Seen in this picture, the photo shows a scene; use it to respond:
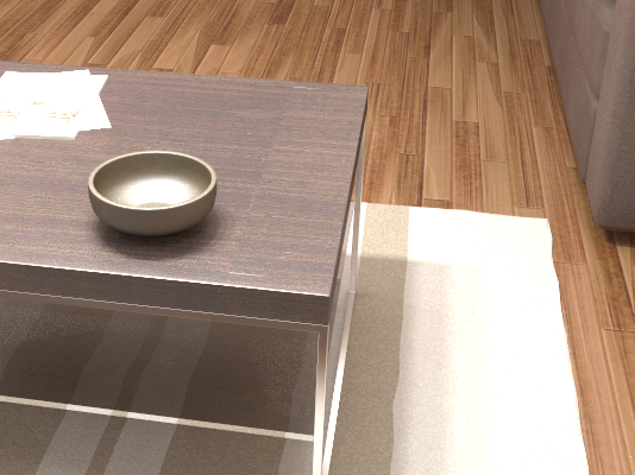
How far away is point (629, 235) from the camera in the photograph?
2.96 m

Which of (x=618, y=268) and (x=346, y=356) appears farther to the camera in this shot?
(x=618, y=268)

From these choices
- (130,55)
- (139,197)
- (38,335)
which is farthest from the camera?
(130,55)

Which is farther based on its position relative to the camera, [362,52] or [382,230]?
[362,52]

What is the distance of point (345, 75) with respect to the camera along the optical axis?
3.91 metres

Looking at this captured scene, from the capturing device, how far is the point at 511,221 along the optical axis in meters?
2.99

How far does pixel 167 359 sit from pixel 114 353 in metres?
0.10

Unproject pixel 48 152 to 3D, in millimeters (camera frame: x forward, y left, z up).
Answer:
(2024, 527, 166)

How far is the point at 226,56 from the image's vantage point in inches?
159

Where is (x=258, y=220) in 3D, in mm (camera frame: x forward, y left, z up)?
(1828, 102, 30)

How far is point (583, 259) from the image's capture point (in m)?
2.85

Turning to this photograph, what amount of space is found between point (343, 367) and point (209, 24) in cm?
236

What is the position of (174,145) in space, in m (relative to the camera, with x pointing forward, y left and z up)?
(2.07, 0.28, 0.18)

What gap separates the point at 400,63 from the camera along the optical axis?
159 inches

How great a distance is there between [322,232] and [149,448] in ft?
2.11

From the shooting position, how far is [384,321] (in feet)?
8.35

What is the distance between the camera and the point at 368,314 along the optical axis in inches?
101

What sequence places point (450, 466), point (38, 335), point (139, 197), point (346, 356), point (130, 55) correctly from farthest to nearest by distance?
point (130, 55)
point (346, 356)
point (450, 466)
point (38, 335)
point (139, 197)

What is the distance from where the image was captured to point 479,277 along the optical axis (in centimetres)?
273

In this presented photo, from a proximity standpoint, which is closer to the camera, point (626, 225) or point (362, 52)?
point (626, 225)

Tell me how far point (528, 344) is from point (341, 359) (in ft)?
1.45

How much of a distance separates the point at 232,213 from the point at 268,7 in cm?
289

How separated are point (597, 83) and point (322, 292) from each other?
5.25 feet
